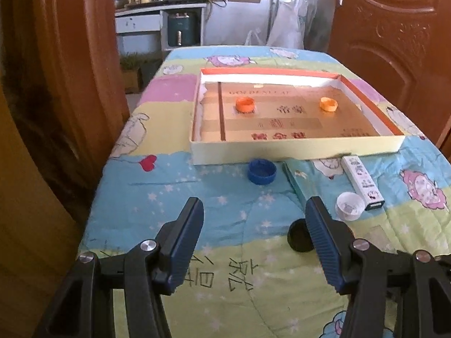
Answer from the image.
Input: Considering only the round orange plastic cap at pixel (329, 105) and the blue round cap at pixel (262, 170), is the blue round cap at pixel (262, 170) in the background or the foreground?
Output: The foreground.
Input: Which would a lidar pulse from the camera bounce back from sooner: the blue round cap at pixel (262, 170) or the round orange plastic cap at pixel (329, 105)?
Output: The blue round cap.
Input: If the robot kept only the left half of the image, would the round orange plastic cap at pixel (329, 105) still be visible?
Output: No.
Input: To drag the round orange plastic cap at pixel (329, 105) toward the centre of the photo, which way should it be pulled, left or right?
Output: Left.
